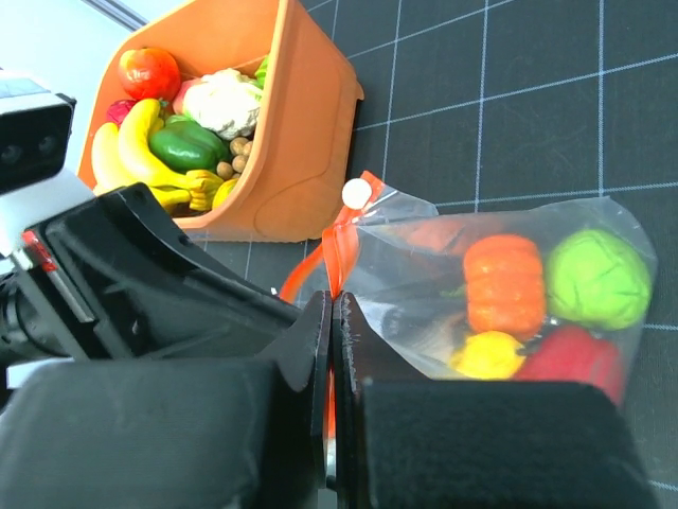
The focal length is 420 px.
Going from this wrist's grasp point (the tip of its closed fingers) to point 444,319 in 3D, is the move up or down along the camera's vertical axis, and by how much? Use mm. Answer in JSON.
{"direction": "down", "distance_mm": 35}

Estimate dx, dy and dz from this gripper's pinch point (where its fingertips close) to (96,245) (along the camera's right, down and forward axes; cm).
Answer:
(-10.8, -2.2, 3.7)

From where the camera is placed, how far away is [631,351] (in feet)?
1.01

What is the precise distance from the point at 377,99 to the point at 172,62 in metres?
0.30

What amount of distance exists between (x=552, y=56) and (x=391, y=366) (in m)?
0.41

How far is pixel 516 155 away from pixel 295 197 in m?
0.22

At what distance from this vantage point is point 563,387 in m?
0.03

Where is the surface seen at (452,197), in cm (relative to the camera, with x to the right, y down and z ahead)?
(11.4, -5.7, 42.0)

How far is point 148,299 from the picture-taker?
19.4 cm

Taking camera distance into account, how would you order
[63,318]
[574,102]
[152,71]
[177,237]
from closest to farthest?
[63,318]
[177,237]
[574,102]
[152,71]

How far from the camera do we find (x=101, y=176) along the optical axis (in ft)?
1.64

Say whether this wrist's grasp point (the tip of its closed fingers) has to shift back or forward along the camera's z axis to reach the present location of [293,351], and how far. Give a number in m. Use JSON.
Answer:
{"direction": "back", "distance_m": 0.059}

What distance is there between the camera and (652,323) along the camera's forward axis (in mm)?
305

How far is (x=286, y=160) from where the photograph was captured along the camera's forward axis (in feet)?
1.29

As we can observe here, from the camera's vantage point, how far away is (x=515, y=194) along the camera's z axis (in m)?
0.38

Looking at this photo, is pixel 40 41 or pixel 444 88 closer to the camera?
pixel 444 88

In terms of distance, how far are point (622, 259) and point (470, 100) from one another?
0.703 feet

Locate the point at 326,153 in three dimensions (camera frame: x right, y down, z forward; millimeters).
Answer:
(-15, -108, 445)

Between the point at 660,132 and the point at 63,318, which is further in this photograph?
the point at 660,132

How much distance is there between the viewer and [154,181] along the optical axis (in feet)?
1.58

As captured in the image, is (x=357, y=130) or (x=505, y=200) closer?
(x=505, y=200)

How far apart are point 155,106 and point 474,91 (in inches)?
15.85

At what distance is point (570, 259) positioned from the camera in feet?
1.10

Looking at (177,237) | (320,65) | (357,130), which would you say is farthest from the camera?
(357,130)

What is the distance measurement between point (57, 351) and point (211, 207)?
31.6cm

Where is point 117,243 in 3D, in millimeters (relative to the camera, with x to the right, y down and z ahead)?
(-106, -5, 195)

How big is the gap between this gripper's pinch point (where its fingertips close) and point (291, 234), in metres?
0.32
